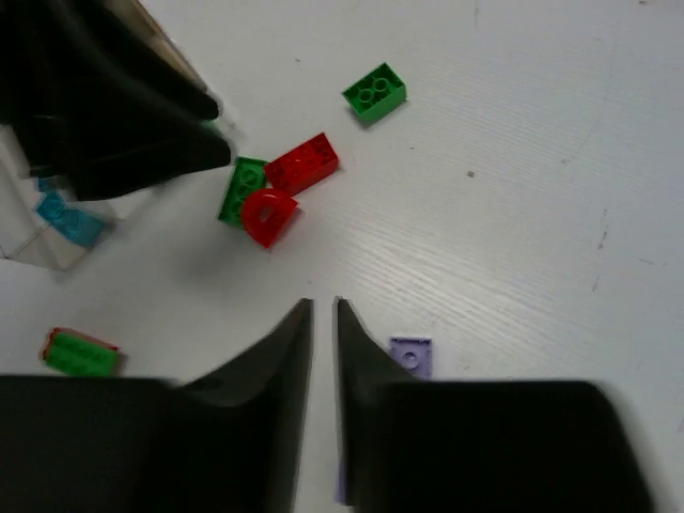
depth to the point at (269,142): 0.40 m
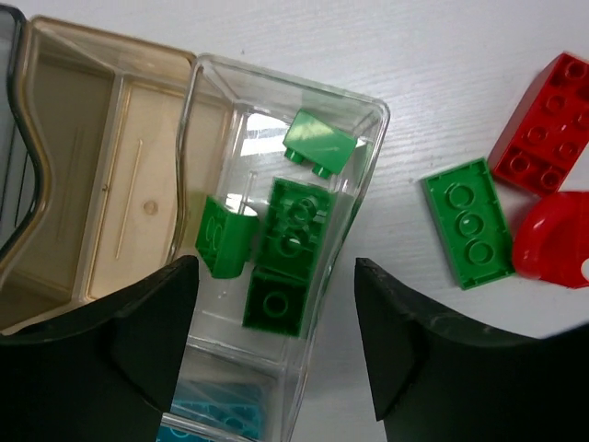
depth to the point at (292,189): 0.18 m
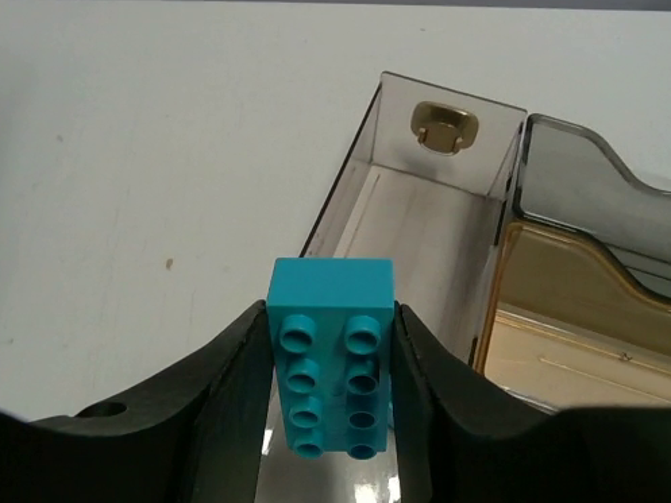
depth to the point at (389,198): 0.32 m
